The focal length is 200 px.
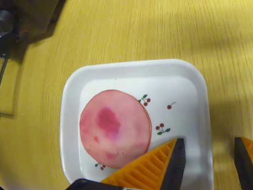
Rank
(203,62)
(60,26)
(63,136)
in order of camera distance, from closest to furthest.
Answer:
1. (203,62)
2. (63,136)
3. (60,26)

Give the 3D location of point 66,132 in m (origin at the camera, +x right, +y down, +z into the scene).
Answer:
(-0.071, 0.049, 0.215)

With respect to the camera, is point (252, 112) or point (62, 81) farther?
point (62, 81)

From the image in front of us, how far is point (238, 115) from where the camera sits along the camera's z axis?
149mm

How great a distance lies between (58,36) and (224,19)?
234 millimetres

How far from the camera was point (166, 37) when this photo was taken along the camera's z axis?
7.80 inches

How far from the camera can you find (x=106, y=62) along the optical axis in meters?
0.221

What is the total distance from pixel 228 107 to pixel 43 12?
29.3 cm

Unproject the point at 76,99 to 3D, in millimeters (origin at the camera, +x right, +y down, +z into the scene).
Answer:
(-60, 7, 227)

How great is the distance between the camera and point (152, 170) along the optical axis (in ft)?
0.378

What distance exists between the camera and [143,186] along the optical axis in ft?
0.325

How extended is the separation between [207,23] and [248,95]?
99 millimetres

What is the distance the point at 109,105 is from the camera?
20.7 cm

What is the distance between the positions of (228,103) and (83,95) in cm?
15.5

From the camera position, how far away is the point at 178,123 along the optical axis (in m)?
0.172

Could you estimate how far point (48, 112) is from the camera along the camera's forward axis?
0.798 feet

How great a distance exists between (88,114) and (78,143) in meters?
0.042

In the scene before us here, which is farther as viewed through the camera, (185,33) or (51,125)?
(51,125)

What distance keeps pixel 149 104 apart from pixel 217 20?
124 millimetres

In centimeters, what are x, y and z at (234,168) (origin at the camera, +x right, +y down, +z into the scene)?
(8.2, 7.7, 14.0)

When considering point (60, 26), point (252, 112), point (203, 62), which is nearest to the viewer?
point (252, 112)

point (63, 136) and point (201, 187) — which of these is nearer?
point (201, 187)

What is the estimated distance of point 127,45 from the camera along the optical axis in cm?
21.6
